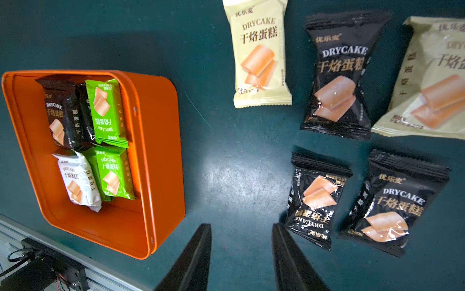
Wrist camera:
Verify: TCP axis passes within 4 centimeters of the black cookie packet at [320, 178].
No
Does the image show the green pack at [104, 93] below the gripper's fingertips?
No.
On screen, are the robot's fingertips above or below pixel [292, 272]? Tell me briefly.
The robot's fingertips appear above pixel [292, 272] in the picture.
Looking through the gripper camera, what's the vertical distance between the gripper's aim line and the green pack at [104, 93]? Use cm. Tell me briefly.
Should be 5.2 centimeters up.
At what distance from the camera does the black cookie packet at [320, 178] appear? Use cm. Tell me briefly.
Around 14.8 centimeters.
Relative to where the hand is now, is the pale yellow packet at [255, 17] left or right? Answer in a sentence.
The answer is right.
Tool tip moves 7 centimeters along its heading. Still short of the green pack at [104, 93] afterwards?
Yes
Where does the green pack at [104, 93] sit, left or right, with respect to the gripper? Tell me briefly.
Left, no doubt.
